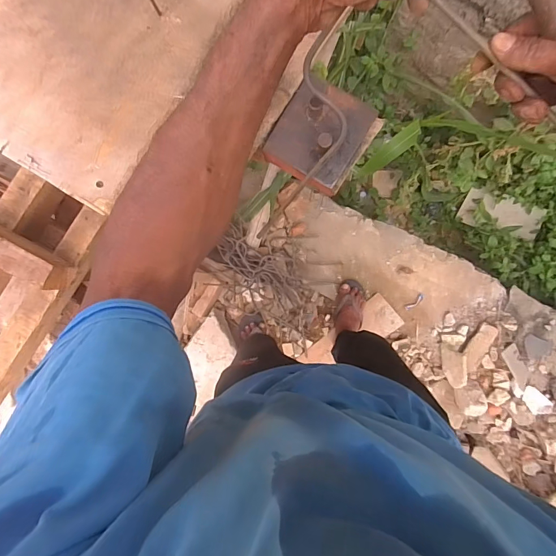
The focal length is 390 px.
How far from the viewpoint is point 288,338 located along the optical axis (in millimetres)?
1469

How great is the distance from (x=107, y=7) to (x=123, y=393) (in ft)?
1.429

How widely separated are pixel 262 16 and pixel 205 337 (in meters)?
1.219

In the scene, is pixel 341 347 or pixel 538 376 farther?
pixel 538 376

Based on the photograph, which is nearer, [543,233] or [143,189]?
[143,189]

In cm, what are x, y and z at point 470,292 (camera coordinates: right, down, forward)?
(68.6, 5.0, 139.1)

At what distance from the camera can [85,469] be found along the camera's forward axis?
0.596ft

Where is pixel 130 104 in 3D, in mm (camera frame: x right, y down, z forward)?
(-164, -193, 418)

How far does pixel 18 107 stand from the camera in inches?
16.69

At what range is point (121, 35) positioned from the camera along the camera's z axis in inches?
16.37

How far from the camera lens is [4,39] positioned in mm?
424

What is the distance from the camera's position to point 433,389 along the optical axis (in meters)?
1.424

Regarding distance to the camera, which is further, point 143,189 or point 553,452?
point 553,452

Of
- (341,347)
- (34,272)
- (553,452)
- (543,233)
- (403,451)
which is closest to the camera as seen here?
(403,451)

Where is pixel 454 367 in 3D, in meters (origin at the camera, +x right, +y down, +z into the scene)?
(0.605, 0.304, 1.351)

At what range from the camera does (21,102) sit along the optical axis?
0.424m

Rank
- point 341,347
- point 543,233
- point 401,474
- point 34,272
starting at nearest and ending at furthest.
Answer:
point 401,474, point 34,272, point 341,347, point 543,233

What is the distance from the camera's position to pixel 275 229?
1.384 metres

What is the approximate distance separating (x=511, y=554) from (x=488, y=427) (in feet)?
4.621

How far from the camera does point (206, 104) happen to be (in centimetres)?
25.2

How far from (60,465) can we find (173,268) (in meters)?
0.148

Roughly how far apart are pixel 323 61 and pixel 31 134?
2.440ft

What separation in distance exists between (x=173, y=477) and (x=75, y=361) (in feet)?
0.278
